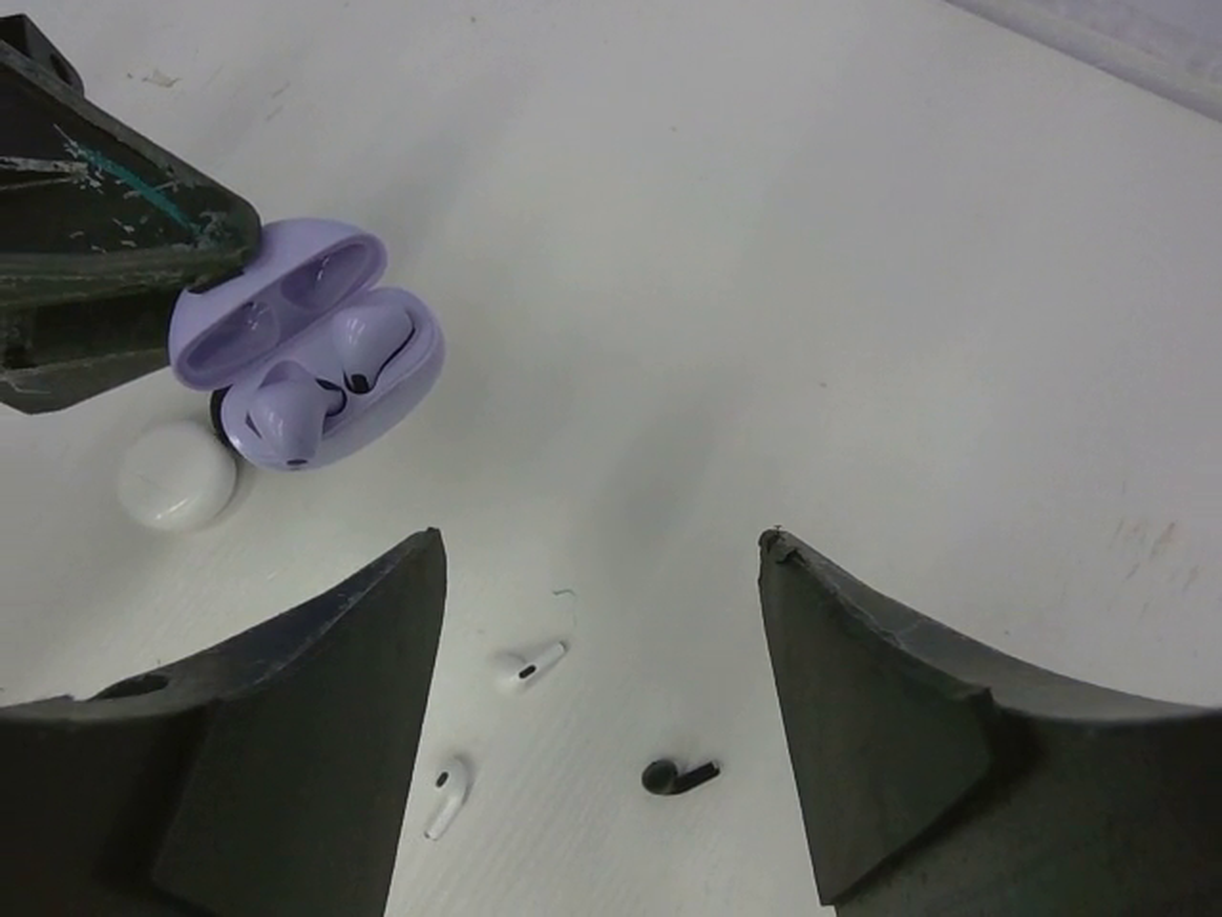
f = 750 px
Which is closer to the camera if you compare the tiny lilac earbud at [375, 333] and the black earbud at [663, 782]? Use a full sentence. Of the tiny lilac earbud at [375, 333] and the black earbud at [663, 782], the shallower in depth is the tiny lilac earbud.
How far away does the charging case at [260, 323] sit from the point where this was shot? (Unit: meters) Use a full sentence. The distance from the camera to the charging case at [260, 323] is 0.15 m.
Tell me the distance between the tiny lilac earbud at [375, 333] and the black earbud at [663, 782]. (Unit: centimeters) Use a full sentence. The distance separating the tiny lilac earbud at [375, 333] and the black earbud at [663, 782] is roughly 23 cm.
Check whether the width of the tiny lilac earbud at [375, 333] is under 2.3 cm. Yes
